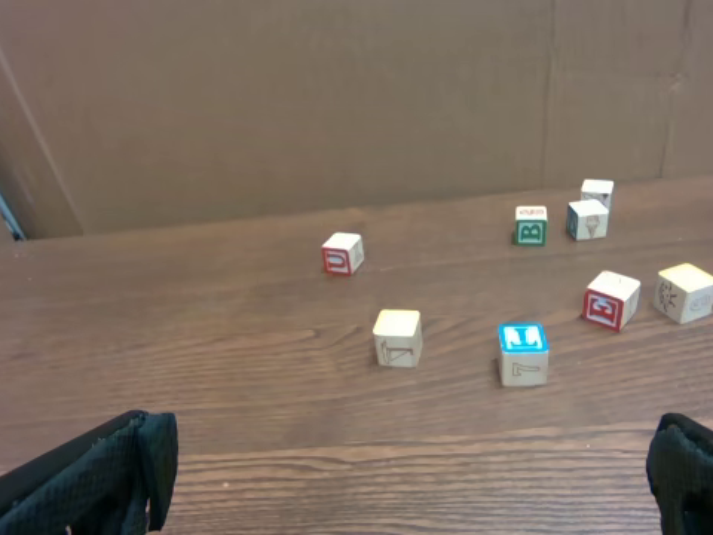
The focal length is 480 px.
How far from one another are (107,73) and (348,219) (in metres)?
0.33

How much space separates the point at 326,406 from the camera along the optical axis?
0.33 meters

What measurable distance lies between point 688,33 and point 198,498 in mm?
626

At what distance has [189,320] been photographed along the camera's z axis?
0.45m

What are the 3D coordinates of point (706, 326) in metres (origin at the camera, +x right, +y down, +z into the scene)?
(0.259, 0.044, 0.336)

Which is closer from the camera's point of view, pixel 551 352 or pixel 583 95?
pixel 551 352

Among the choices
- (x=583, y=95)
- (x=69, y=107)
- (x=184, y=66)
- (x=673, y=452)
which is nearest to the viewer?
(x=673, y=452)

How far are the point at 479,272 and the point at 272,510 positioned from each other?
27.0 centimetres

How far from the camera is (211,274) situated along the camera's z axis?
1.713 feet

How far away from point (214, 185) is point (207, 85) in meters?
0.13

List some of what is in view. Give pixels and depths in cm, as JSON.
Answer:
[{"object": "cardboard wall", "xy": [363, 104], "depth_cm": 57.0}]

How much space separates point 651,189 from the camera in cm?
54.3

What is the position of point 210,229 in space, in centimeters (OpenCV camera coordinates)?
(-18.3, -4.8, 62.3)

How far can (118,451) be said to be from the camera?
0.08 meters

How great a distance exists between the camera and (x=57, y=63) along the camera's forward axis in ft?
1.94

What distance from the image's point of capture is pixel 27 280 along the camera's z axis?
57.4cm

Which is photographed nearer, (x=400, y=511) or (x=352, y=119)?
(x=400, y=511)

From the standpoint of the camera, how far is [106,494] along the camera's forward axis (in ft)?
0.26
